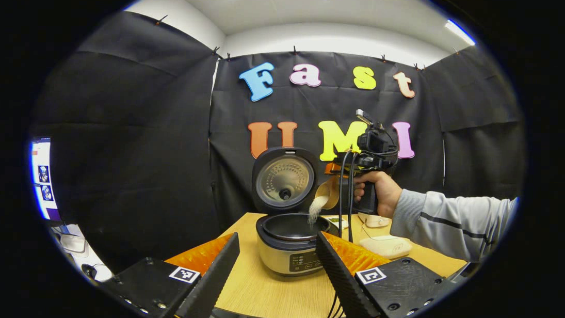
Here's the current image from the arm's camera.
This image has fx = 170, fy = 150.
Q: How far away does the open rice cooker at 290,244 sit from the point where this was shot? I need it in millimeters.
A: about 330 millimeters
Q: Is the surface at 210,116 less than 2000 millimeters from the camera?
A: yes
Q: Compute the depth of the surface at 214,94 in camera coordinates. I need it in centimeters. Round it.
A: about 103 centimeters
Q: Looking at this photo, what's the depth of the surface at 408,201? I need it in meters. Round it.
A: about 0.24 meters
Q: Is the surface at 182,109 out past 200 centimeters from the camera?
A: no
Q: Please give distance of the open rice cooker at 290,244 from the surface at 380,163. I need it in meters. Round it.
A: about 0.29 meters
